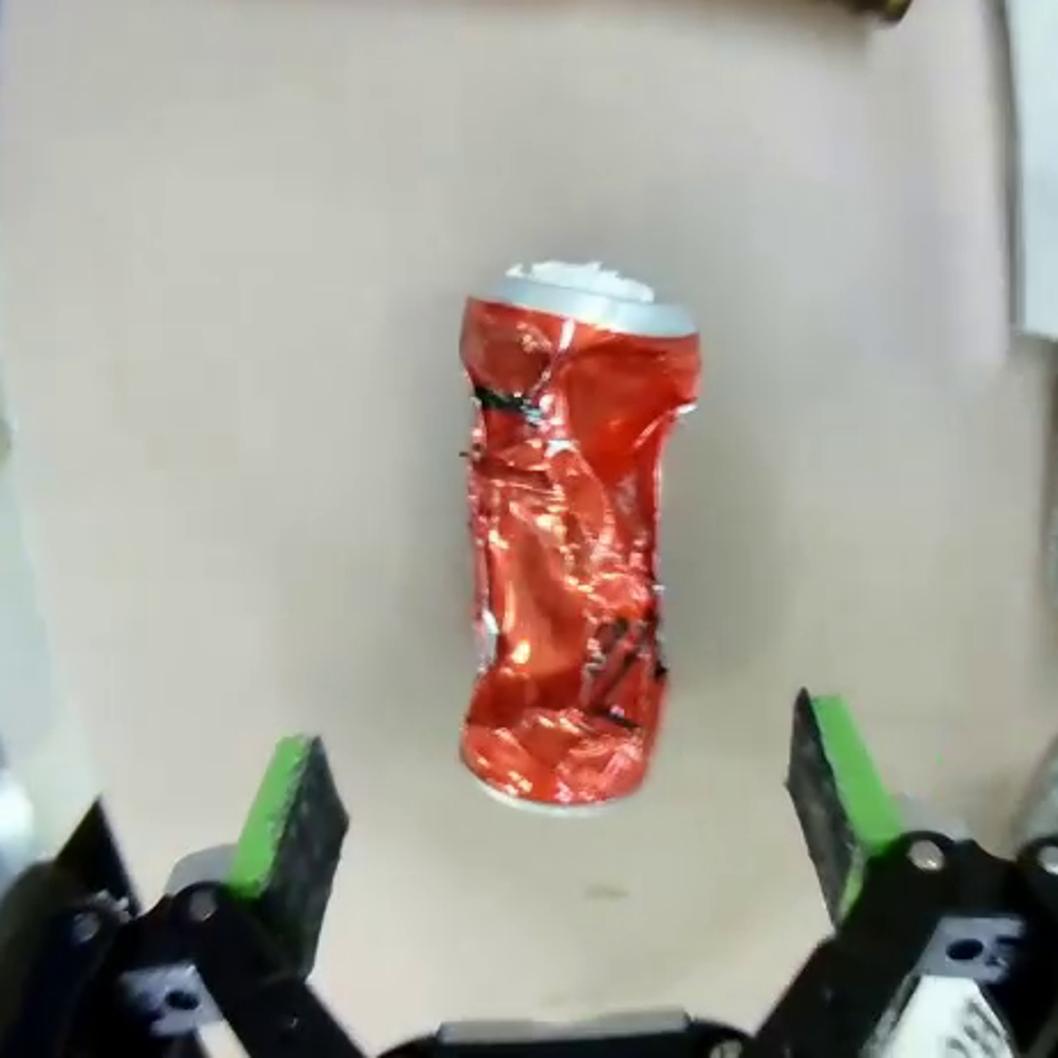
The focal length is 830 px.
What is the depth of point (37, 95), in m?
0.206
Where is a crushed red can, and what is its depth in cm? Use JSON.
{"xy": [577, 558], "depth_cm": 18.3}
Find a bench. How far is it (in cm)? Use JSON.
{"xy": [191, 533], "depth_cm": 24.0}
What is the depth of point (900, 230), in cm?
19.2
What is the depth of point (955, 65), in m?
0.177
